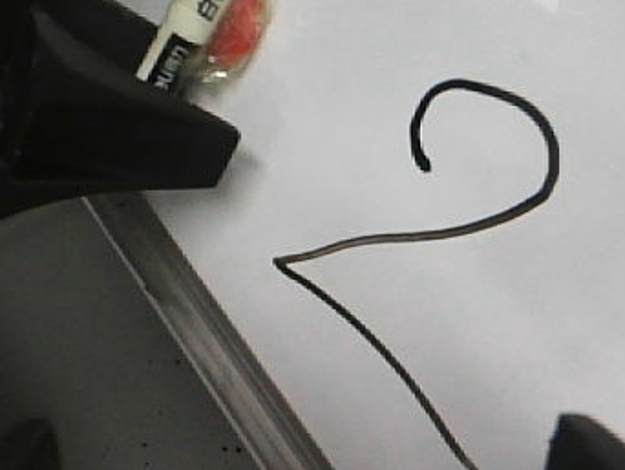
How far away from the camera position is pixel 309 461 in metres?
0.284

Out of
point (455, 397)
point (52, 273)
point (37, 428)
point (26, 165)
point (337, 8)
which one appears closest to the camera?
point (37, 428)

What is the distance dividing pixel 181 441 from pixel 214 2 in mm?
992

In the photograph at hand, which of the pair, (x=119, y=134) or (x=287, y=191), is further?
(x=287, y=191)

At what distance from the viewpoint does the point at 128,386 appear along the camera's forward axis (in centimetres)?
124.4

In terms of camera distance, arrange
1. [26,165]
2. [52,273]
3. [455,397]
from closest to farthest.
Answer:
[26,165] < [455,397] < [52,273]

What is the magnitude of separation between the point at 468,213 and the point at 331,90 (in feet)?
0.199

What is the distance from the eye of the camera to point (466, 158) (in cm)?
24.7

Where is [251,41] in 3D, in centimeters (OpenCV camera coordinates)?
(-2.0, -6.3, 29.0)

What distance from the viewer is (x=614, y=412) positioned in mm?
222

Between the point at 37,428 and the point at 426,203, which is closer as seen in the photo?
the point at 37,428

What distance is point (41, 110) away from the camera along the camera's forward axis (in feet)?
0.722

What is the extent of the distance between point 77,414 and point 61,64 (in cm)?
108.0

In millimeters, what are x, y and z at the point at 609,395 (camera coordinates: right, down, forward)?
(74, 40, 223)

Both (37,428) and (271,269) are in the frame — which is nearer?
(37,428)

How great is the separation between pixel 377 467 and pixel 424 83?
0.375ft

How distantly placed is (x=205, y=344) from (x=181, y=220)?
0.150 feet

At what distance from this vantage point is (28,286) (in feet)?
4.380

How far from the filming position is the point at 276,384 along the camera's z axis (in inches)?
11.54

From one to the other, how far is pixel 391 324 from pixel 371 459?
4.2cm

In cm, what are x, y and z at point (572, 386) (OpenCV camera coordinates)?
(6.6, 3.9, 22.9)

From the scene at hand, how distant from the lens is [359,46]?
10.57 inches

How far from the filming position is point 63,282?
4.377 feet
